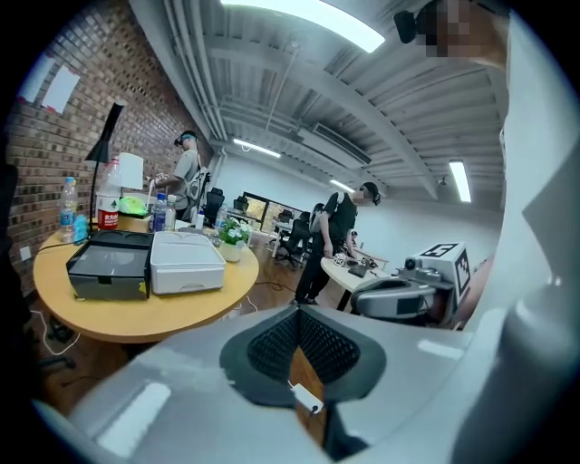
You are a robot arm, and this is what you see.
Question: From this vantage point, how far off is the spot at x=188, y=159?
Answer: I'd estimate 1.06 m.

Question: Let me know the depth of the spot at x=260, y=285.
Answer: Around 1.86 m.

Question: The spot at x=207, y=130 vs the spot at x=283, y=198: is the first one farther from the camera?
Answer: no

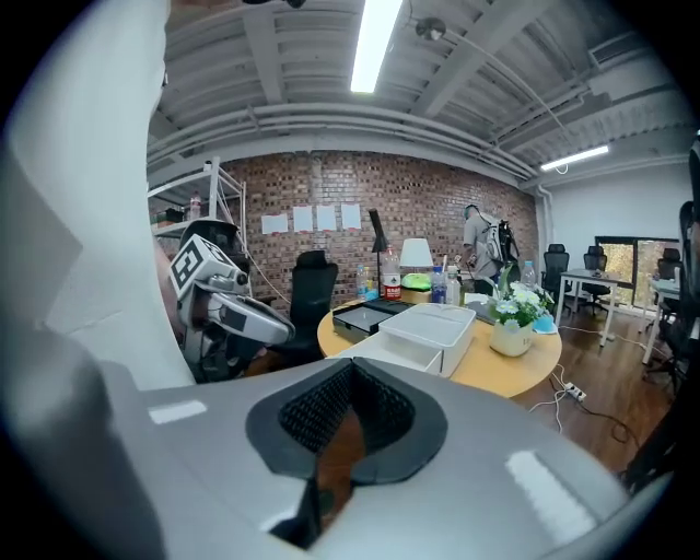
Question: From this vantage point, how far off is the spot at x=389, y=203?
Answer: I'd estimate 1.95 m.

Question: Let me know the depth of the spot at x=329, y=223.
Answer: Around 1.85 m.

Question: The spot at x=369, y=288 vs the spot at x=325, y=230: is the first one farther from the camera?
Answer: no

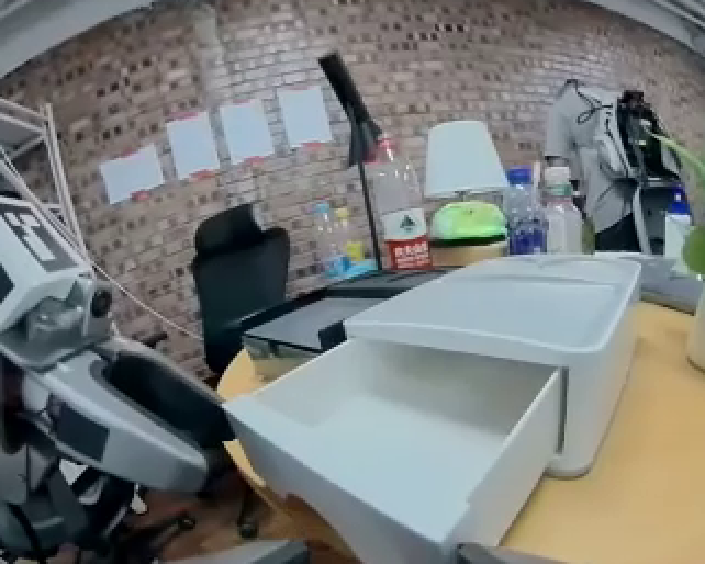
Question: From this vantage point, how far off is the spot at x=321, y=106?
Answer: I'd estimate 1.71 m.

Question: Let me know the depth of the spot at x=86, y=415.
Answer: Around 0.12 m.

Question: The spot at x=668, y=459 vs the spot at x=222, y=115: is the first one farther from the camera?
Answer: no

